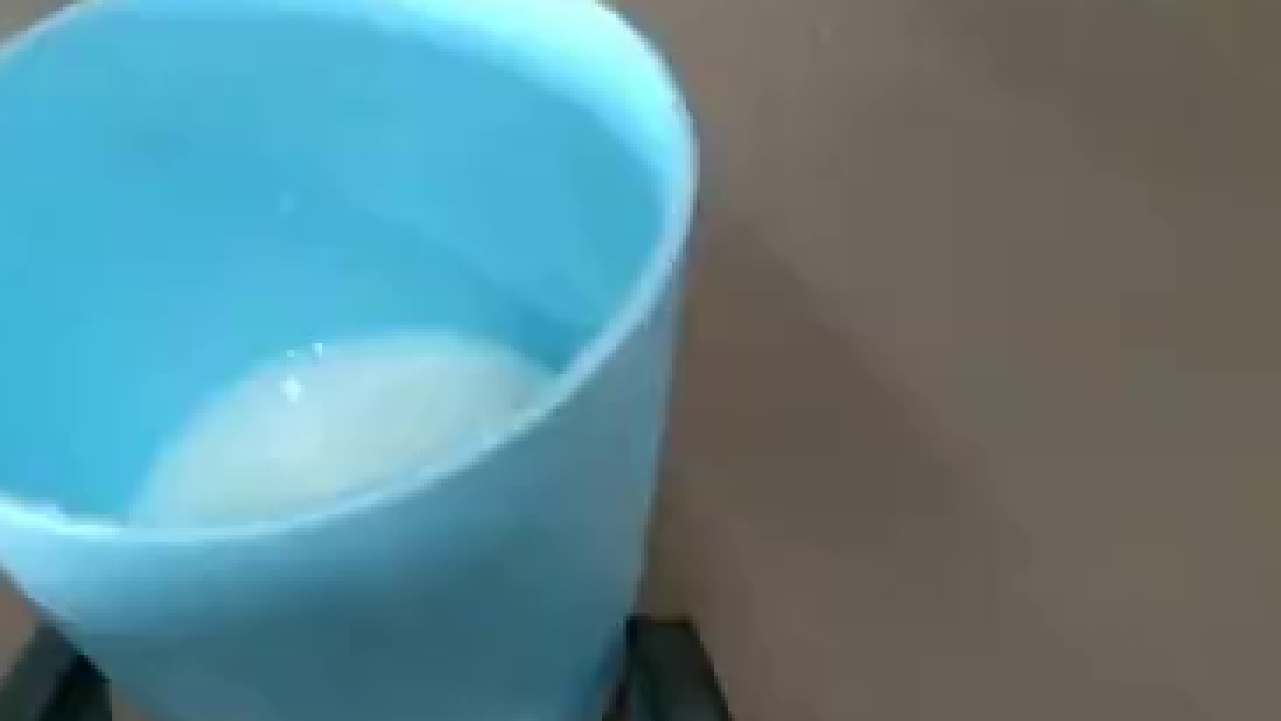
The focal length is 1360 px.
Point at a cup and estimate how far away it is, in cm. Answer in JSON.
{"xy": [271, 386], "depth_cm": 17.3}
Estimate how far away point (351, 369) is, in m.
0.175
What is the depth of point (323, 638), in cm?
10.7
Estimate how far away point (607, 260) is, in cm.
15.0
